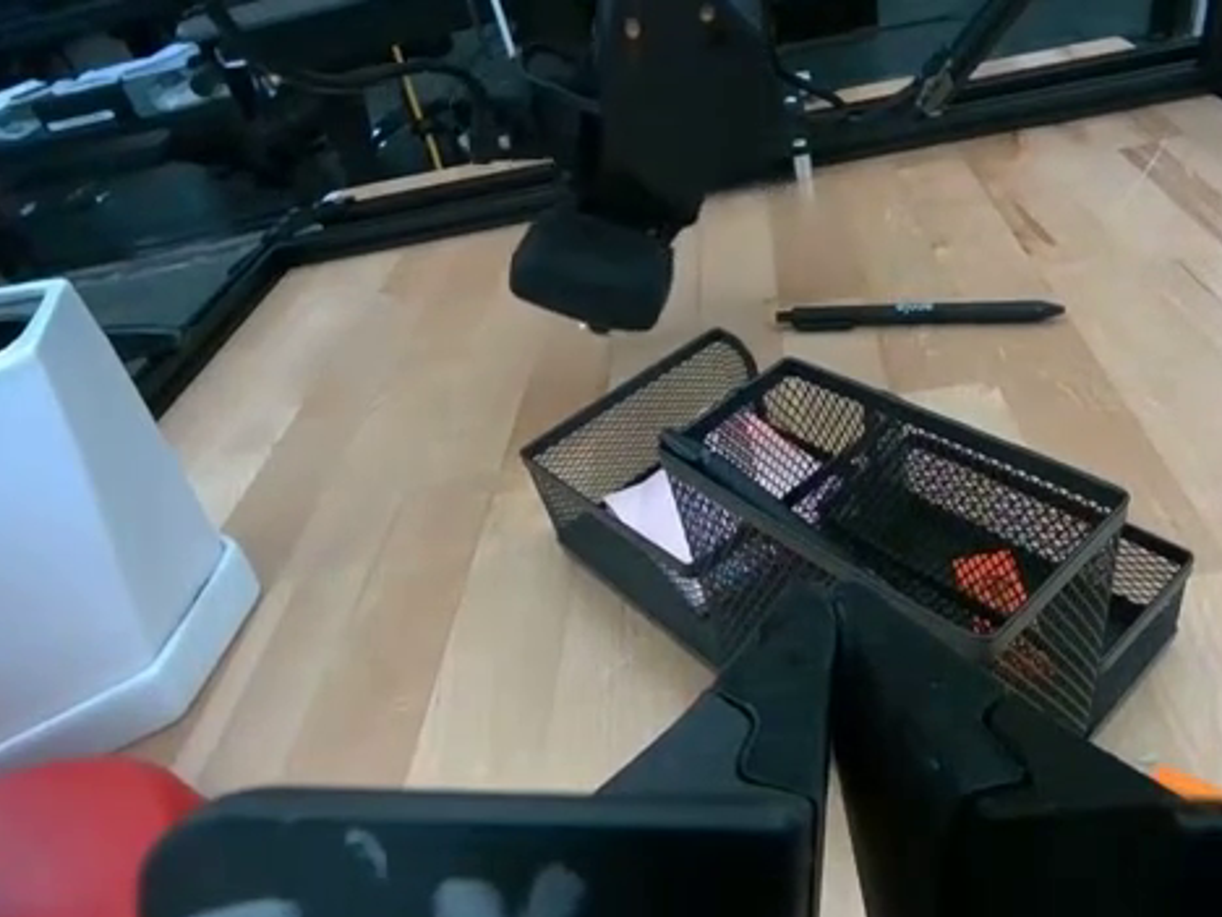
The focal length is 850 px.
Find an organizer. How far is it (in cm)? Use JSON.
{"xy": [839, 487], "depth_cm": 25.4}
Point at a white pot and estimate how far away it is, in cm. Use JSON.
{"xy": [69, 578], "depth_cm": 28.1}
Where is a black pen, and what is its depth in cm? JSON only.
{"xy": [962, 312], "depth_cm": 43.0}
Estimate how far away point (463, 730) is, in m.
0.29
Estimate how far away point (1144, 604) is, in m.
0.26
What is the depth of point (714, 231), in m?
0.58
